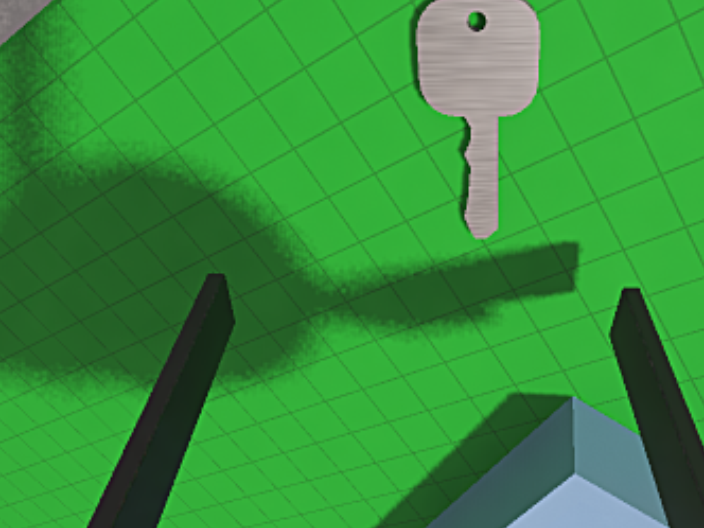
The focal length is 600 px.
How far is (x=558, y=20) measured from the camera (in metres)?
0.113

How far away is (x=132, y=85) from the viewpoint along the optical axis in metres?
0.152

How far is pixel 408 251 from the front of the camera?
155 mm

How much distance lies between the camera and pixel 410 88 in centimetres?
13.1

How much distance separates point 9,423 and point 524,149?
0.740 ft

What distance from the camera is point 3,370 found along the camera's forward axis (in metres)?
0.235

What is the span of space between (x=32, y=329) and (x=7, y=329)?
0.011m

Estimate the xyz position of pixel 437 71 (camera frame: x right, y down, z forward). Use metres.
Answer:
(0.018, -0.041, 0.123)

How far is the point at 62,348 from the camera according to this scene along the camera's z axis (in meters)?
0.219

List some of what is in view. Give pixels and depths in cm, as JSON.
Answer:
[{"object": "key", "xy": [480, 79], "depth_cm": 12.1}]

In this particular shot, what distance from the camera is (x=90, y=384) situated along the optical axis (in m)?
0.226

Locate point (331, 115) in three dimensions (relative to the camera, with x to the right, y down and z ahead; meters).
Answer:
(-0.004, -0.035, 0.140)

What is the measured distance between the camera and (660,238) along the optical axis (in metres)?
0.132
